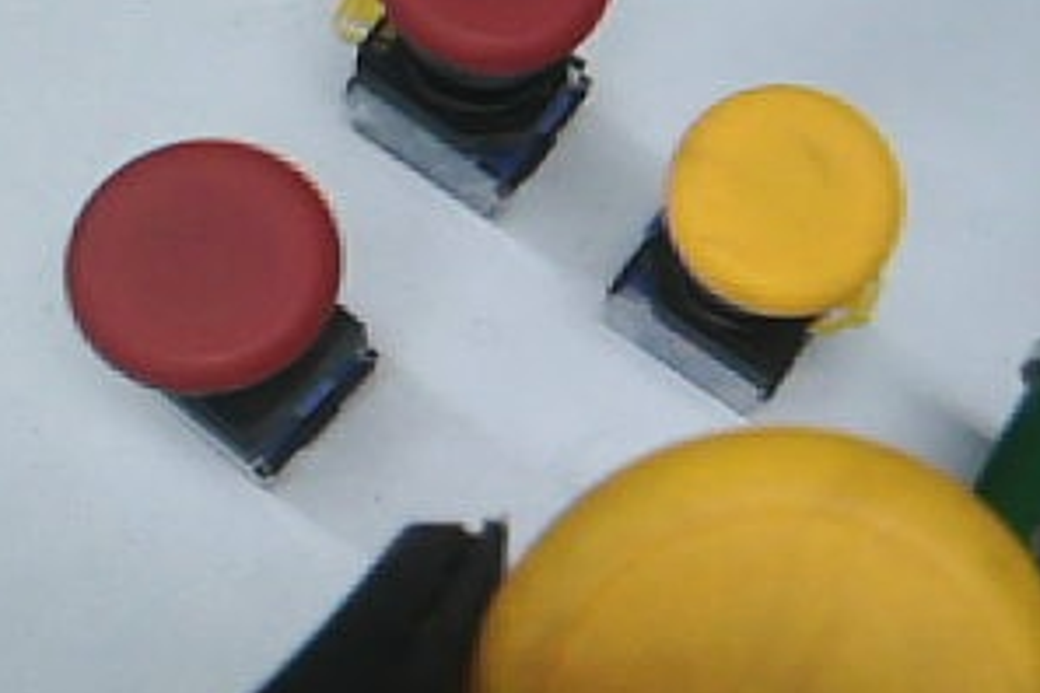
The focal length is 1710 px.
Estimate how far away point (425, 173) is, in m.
0.332
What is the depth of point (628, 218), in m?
0.341
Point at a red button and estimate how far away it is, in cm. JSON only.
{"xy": [201, 250], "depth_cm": 24.8}
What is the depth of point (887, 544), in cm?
10.6
